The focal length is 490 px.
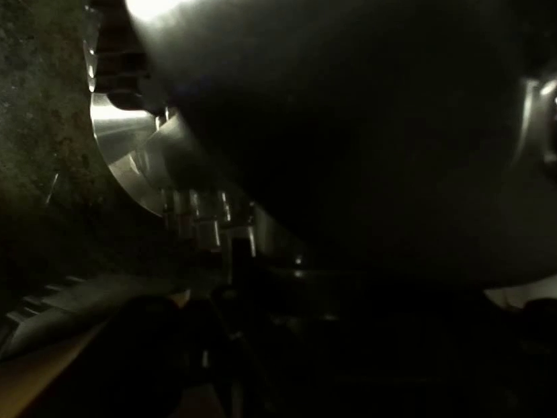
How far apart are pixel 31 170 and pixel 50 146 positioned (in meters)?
0.03

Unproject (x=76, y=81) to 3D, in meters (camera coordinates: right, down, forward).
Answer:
(-0.168, -0.106, 0.397)

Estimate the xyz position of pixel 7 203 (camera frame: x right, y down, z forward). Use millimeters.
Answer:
(-223, -5, 384)

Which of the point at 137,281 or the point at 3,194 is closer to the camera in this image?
the point at 3,194

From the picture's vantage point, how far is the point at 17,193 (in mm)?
387

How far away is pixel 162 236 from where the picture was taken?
0.43 metres

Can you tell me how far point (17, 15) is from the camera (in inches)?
14.92

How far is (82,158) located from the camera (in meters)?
0.40

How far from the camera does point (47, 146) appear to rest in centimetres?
39.2

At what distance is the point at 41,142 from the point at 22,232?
3.01 inches

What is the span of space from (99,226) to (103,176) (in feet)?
0.14

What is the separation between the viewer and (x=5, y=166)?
0.38 metres

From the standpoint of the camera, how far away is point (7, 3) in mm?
376

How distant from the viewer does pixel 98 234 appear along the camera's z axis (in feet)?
1.34

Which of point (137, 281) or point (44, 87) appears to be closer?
point (44, 87)

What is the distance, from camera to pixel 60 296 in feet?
1.32

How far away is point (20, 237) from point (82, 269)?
0.188 feet

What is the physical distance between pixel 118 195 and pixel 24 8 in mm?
166

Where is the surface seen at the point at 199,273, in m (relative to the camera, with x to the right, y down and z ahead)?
(-0.071, 0.059, 0.440)

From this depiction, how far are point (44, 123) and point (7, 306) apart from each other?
15.6cm
